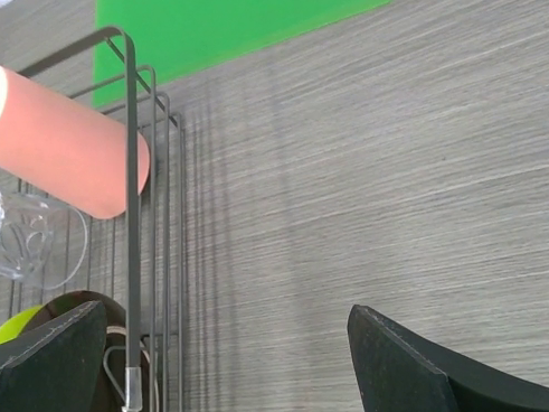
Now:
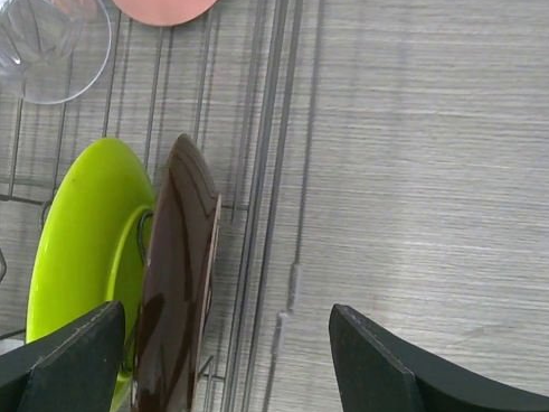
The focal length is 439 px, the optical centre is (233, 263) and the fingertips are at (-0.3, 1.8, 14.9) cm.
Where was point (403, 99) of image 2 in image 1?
[292, 214]
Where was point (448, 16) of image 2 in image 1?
[312, 143]
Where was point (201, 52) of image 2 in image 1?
[150, 224]
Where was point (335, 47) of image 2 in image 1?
[236, 192]
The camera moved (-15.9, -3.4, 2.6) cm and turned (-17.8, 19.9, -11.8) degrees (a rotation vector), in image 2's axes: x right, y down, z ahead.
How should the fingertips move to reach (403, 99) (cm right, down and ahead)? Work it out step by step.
Same point in image 1: (292, 214)
Lens distortion: small
With the camera's turn undone = (292, 214) rotated by (17.8, -19.9, 11.8) degrees = (161, 63)
Shift in x = 161 − 403 = -242 px
Pixels from centre = 161 − 233 = -72 px
Depth = (focal length × move right − pixels from centre × move ahead) / shift = (439 × (-15.9) − (-72) × 2.6) / (-242) = (-6980.1 − (-187.2)) / (-242) = -6792.9 / (-242) = 28.1 cm
Right of the camera ≈ 11.0 cm
Down from the camera ≈ -10.6 cm
Offset = (right, down, depth) − fingertips = (11.0, -10.6, 28.1) − (-0.3, 1.8, 14.9) = (11.3, -12.4, 13.2) cm
Between the fingers? no
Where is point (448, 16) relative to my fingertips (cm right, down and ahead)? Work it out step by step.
Same point in image 1: (312, 143)
Lens distortion: small
With the camera's turn undone = (312, 143) rotated by (17.8, -19.9, 11.8) degrees = (200, -15)
Shift in x = 200 − 448 = -248 px
Pixels from centre = 200 − 233 = -33 px
Depth = (focal length × move right − pixels from centre × move ahead) / shift = (439 × (-15.9) − (-33) × 2.6) / (-248) = (-6980.1 − (-85.8)) / (-248) = -6894.3 / (-248) = 27.8 cm
Right of the camera ≈ 13.9 cm
Down from the camera ≈ -15.9 cm
Offset = (right, down, depth) − fingertips = (13.9, -15.9, 27.8) − (-0.3, 1.8, 14.9) = (14.2, -17.7, 12.9) cm
Between the fingers? no
